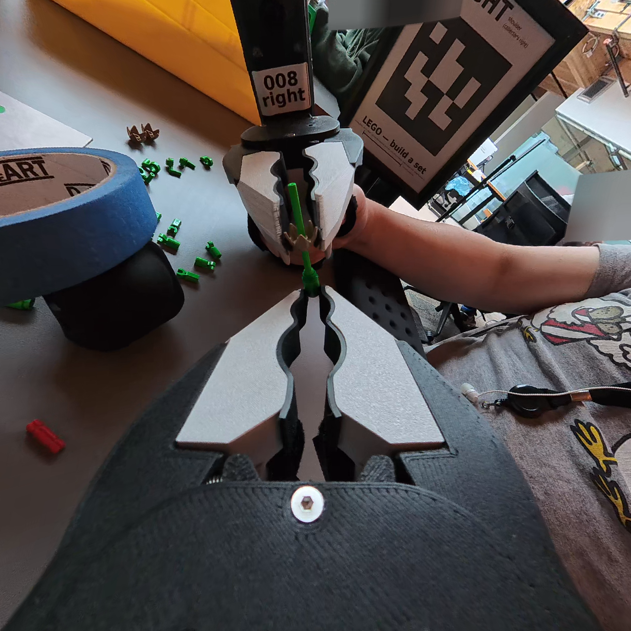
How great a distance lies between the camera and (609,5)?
3.980 metres

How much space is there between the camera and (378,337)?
3.82 inches

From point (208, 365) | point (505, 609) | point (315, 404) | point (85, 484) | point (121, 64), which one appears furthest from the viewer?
point (121, 64)

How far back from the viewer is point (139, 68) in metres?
0.303

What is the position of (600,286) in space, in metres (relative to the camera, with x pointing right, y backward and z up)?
(0.326, -0.313, 0.033)

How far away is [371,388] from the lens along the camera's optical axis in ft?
0.255

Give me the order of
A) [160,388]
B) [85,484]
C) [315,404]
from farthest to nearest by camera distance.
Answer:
[315,404] → [160,388] → [85,484]

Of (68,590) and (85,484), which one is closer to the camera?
(68,590)

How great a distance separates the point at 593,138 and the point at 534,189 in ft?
17.848

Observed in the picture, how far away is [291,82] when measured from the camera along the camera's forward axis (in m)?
0.196

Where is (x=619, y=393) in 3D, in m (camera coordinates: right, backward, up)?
(0.265, -0.239, -0.068)

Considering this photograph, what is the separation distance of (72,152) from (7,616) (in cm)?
18.4

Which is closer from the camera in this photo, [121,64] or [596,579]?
[596,579]

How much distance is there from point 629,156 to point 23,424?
684.9 centimetres

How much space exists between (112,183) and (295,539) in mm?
134

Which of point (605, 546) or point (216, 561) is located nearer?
point (216, 561)

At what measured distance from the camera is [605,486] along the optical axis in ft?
0.720

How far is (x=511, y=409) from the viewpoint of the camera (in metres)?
0.276

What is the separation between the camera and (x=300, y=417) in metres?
0.182

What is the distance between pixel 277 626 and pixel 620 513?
31.2cm

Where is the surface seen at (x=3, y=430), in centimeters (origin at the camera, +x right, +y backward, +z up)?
(-11.9, -10.5, -4.4)

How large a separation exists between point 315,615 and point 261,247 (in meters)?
0.216

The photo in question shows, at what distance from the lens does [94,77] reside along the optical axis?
248mm
